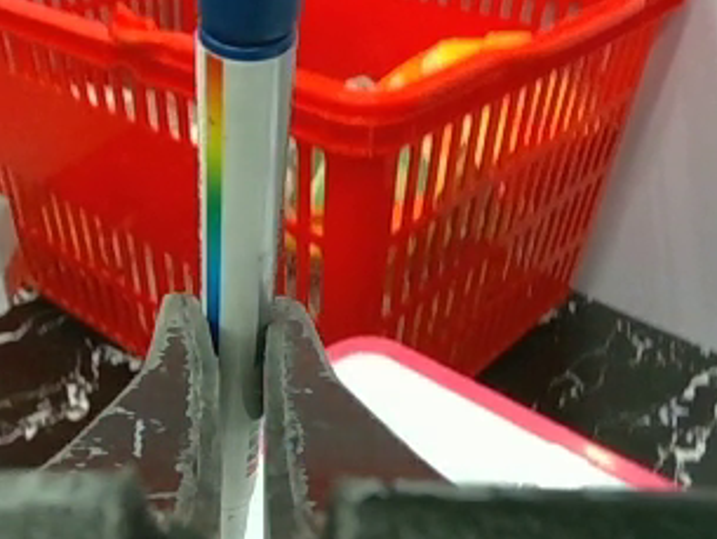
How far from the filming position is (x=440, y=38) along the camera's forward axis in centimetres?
65.5

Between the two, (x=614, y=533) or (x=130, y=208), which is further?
(x=130, y=208)

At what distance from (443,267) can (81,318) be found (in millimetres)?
270

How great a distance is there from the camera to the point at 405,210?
1.338ft

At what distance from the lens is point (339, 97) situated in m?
0.344

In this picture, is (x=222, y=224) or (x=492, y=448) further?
(x=492, y=448)

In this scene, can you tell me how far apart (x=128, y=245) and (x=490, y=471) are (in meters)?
0.303

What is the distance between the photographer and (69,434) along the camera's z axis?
528 millimetres

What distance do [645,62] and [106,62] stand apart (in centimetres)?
33.6

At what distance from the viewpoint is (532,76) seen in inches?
16.44

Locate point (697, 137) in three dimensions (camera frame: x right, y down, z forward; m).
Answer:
(0.207, -0.082, 0.586)

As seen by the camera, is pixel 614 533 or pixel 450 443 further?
pixel 450 443

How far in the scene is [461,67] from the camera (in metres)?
0.371

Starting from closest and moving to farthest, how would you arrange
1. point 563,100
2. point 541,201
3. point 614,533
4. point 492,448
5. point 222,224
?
point 614,533, point 222,224, point 492,448, point 563,100, point 541,201

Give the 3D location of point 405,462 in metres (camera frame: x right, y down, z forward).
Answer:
(0.004, 0.018, 0.089)

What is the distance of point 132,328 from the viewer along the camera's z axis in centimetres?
56.3

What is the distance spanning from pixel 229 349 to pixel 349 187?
9.87 inches

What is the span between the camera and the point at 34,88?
49.4 cm

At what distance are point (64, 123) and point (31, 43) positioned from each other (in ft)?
0.158

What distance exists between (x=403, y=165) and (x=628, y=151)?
27.4 cm

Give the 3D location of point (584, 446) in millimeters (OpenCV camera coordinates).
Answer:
(63, 50, 274)

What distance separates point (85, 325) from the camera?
614 mm

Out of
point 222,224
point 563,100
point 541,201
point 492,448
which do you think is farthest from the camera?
point 541,201
